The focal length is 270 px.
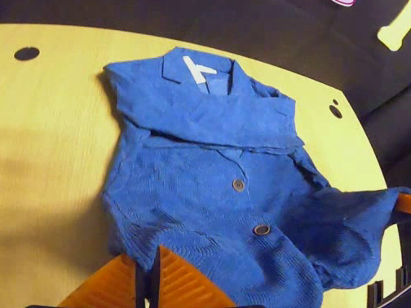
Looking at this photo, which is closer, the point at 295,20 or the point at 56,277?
the point at 56,277

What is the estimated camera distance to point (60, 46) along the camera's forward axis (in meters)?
0.464

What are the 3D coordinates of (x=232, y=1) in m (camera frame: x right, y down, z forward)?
(0.084, -0.396, 0.511)

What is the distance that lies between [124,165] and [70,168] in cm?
7.8

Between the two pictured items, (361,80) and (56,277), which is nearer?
(56,277)

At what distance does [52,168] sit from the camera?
31.7cm

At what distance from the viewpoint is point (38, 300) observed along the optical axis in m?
0.214

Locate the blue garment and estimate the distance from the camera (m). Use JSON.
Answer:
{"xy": [212, 187], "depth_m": 0.391}

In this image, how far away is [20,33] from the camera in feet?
1.439

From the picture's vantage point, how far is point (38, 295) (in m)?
0.218

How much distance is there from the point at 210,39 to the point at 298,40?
245mm

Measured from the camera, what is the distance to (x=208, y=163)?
413 millimetres

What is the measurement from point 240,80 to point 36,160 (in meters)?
0.459

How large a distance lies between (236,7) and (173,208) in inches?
20.64

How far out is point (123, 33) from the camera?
1.806 ft

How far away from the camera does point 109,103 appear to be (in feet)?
1.373

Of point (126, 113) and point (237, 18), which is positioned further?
point (237, 18)

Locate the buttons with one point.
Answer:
(261, 230)

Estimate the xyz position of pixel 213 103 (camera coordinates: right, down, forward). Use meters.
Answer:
(0.019, -0.111, 0.497)
